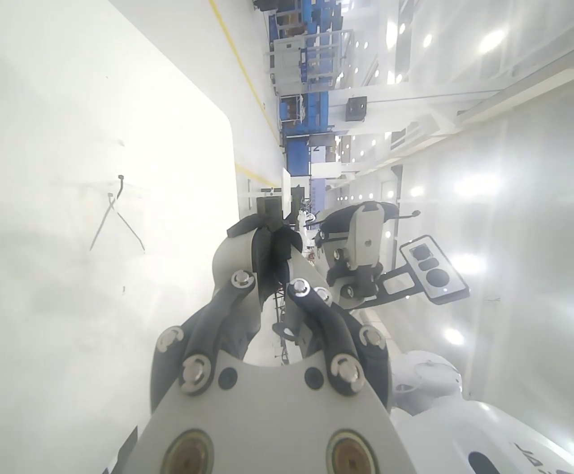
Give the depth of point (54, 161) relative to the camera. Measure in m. 0.209 metres
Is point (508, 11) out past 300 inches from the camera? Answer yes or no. no
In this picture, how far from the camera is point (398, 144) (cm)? 578.2 centimetres
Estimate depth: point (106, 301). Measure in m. 0.261 metres
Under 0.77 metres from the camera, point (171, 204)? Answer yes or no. yes
